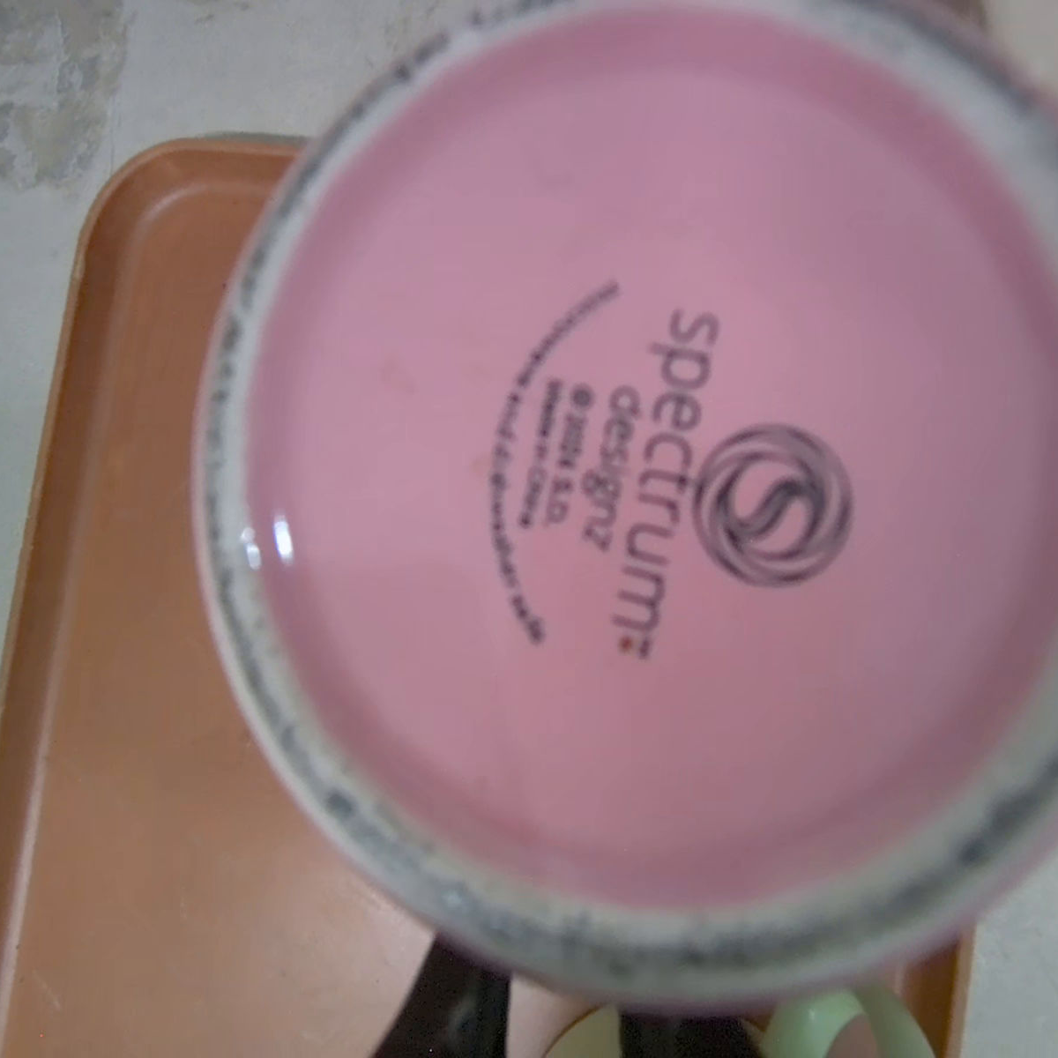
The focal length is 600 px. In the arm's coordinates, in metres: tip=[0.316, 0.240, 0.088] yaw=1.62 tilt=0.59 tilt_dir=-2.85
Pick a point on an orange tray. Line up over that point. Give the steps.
Orange tray: at (166, 923)
Where the gripper would land: (598, 745)
Offset right in the picture ≈ -0.130 m
Offset up in the picture ≈ -0.054 m
Picture right, in the arm's axes = (cos(yaw), sin(yaw)) = (cos(1.62), sin(1.62)) = (-0.049, 0.999)
Picture up, in the arm's axes = (-sin(yaw), cos(yaw)) = (-0.999, -0.049)
Move = offset right × picture right + offset up × picture up = -0.130 × (-0.049, 0.999) + (-0.054) × (-0.999, -0.049) = (0.060, -0.127) m
Target = tip + move = (0.316, 0.240) + (0.060, -0.127) = (0.376, 0.113) m
Length of the move = √(0.060² + (-0.127)²) = 0.140 m
Lined up before moving (within 0.02 m)? 0.140 ≥ 0.02, so no
